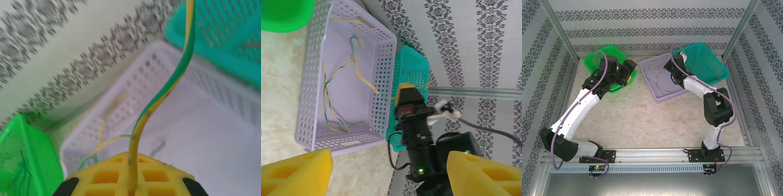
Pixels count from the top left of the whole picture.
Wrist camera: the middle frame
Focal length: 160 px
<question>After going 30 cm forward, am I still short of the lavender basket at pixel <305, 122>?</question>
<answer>No</answer>
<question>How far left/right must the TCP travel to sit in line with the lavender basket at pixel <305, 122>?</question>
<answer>Left: 17.0 cm</answer>
